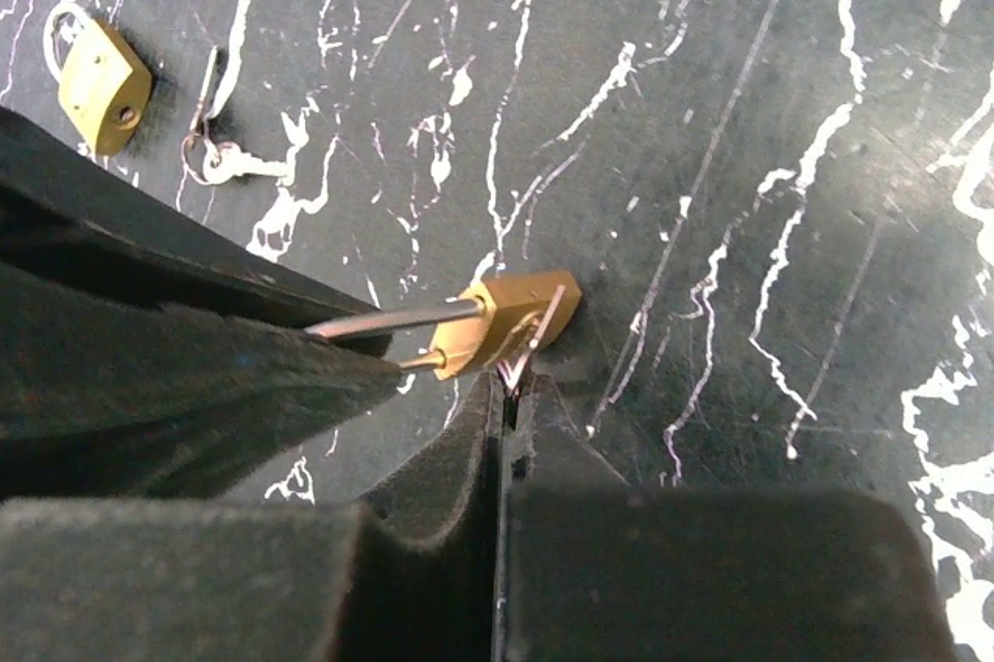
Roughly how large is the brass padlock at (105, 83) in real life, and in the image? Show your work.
Actual size ~ 3.6 cm
Endpoints: (81, 133), (125, 44)
Apparent size = sqrt((125 - 81)**2 + (133 - 44)**2) = 99 px
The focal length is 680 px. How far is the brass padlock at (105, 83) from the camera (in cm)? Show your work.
Depth = focal length * actual size / apparent size = 680 * 3.6 / 99 = 24.7 cm
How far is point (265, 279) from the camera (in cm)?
10.7
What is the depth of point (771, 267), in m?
0.146
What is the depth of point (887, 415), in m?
0.137
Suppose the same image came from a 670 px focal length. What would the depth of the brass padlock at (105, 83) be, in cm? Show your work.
Depth = focal length * actual size / apparent size = 670 * 3.6 / 99 = 24.4 cm
